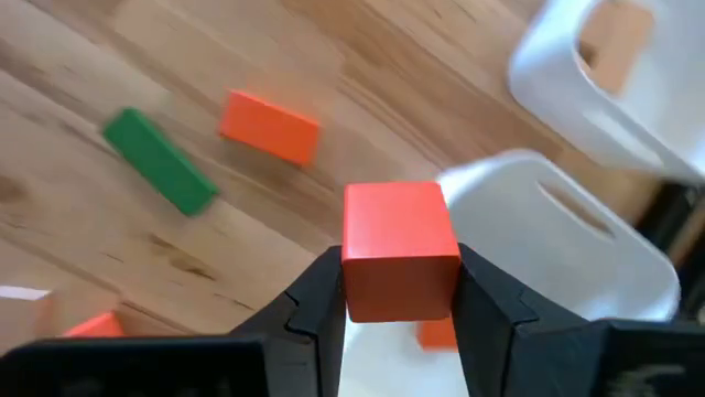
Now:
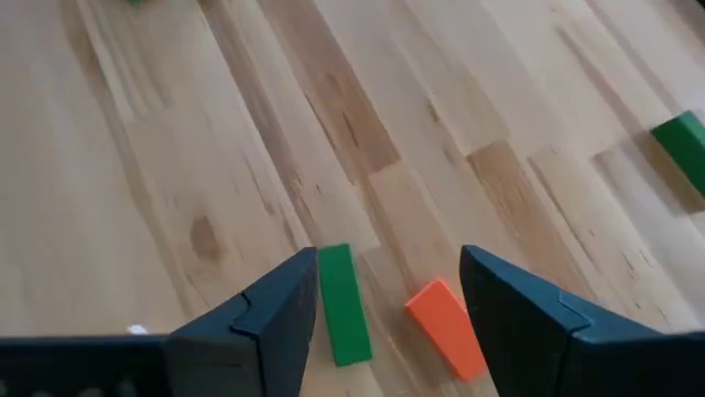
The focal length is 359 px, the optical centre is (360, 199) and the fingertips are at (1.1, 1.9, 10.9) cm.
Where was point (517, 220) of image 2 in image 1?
out of view
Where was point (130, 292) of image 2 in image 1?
out of view
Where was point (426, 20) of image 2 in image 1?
out of view
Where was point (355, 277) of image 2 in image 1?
[159, 138]
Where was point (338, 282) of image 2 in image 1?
[143, 148]
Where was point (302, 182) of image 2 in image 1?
[45, 72]
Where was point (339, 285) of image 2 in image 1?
[146, 149]
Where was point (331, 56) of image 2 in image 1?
out of view
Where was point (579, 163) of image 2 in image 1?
out of view
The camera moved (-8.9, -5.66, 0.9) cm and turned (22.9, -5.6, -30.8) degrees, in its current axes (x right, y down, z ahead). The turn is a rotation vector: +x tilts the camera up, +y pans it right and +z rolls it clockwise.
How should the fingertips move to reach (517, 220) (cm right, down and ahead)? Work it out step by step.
Same point in image 1: out of view, so can't triangulate
Depth ≈ 26.4 cm
Right of the camera = (x - centre x) × depth / focal length = (517 - 360) × 26.4 / 359 = 11.5 cm
Down from the camera = (y - centre y) × depth / focal length = (220 - 199) × 26.4 / 359 = 1.5 cm
Offset = (right, down, depth) - fingertips = (11.5, 1.5, 26.4) - (1.1, 1.9, 10.9) = (10.4, -0.4, 15.5) cm
Between the fingers? no
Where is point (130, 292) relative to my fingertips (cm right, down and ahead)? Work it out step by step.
Same point in image 1: out of view, so can't triangulate
Depth ≈ 23.4 cm
Right of the camera ≈ -15.2 cm
Down from the camera ≈ 6.1 cm
Offset = (right, down, depth) - fingertips = (-15.2, 6.1, 23.4) - (1.1, 1.9, 10.9) = (-16.3, 4.2, 12.5) cm
Between the fingers? no
